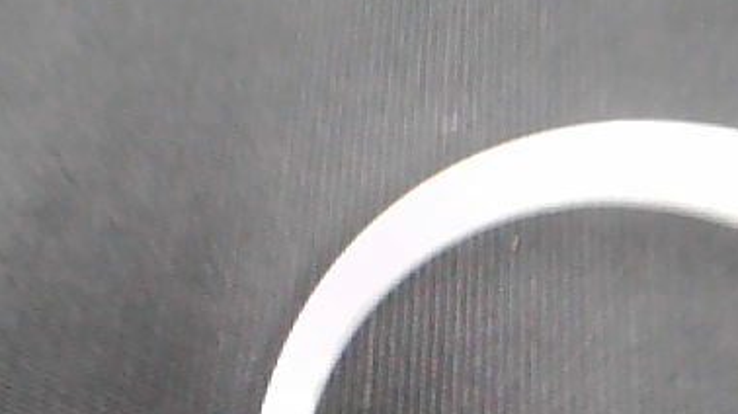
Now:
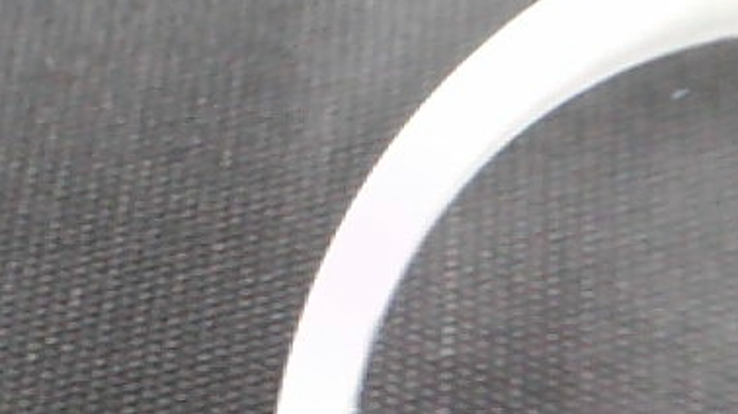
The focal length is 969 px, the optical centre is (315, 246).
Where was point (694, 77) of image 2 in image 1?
[525, 233]
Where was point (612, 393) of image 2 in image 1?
out of view
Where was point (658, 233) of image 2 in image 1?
[501, 329]
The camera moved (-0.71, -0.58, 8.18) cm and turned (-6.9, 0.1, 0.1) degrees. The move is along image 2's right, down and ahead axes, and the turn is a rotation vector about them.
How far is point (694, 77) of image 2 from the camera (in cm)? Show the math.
Match in image 1: (525, 233)
Lens distortion: small
Without the rotation = (525, 233) rotated by (6.9, -0.1, -0.1) degrees = (525, 115)
Disparity in x = 525 − 694 = -169 px
Pixels from centre = 525 − 315 = 210 px
Depth = (focal length × move right − pixels from centre × move ahead) ÷ disparity = (969 × (-0.71) − 210 × 8.18) ÷ (-169) = (-687.99 − 1717.8) ÷ (-169) = -2405.79 ÷ (-169) = 14.2 cm
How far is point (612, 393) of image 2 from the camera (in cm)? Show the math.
Match in image 1: out of view, so can't triangulate
Estimated depth ≈ 13.4 cm
